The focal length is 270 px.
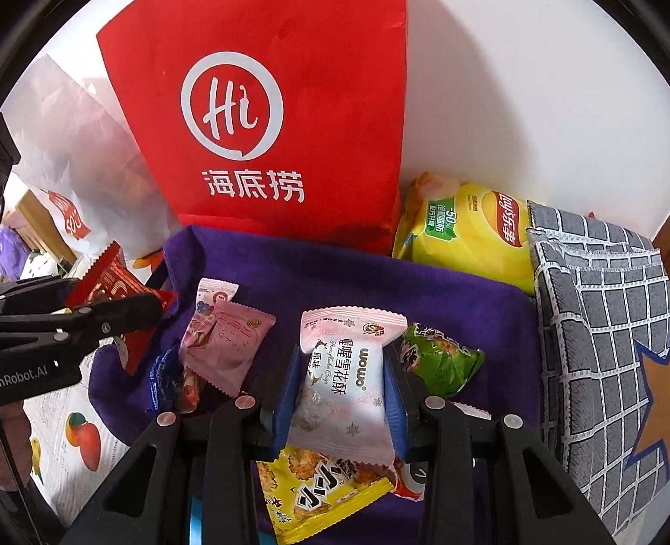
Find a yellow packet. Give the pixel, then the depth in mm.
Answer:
(322, 496), 95 mm

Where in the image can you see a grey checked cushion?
(602, 336)

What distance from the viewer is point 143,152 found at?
0.181 meters

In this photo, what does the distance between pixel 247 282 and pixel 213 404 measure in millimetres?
113

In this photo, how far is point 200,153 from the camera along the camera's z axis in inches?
6.99

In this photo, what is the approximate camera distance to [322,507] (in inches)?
3.68

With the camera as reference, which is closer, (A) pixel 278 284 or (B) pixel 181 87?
(B) pixel 181 87

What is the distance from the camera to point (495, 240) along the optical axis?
0.206 meters

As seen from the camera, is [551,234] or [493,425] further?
[551,234]

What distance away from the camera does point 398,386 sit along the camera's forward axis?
0.271 feet

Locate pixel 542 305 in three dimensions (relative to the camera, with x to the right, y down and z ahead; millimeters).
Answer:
(169, 25, 167)

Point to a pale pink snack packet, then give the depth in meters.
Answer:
(348, 379), 0.099 meters

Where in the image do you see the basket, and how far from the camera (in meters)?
(292, 271), 0.232 meters

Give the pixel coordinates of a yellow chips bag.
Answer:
[469, 232]

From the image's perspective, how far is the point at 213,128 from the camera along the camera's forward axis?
0.156 meters

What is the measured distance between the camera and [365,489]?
102mm

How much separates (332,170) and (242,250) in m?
0.121

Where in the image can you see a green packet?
(438, 358)

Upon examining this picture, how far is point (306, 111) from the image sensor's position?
135 millimetres

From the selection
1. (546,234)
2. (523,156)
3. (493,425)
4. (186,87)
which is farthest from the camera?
(523,156)

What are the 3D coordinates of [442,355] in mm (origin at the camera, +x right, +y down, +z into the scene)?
(66, 50, 149)

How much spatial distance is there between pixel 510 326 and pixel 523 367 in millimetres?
36

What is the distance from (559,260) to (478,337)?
98 millimetres
